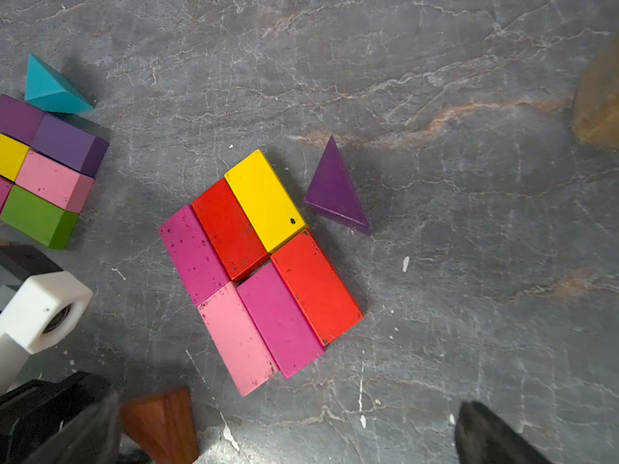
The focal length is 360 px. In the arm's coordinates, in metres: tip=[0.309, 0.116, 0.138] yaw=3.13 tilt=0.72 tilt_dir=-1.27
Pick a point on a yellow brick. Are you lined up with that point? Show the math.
Yellow brick: at (267, 206)
Where the gripper would land if lowered vertically: (346, 354)
Gap right in the image ~ -0.047 m
Gap up in the image ~ 0.085 m
Image right, in the arm's axes = (cos(yaw), sin(yaw)) = (cos(3.13), sin(3.13)) = (-1.000, 0.012)
Image up, in the arm's axes = (-sin(yaw), cos(yaw)) = (-0.012, -1.000)
Move = gap right * image right + gap up * image up = -0.047 * (-1.000, 0.012) + 0.085 * (-0.012, -1.000) = (0.046, -0.086) m
New position = tip + move = (0.309, 0.116) + (0.046, -0.086) = (0.355, 0.030) m
Distance to move = sqrt(0.046**2 + (-0.086)**2) = 0.098 m
Lined up (within 0.02 m)? 0.098 >= 0.02, so no
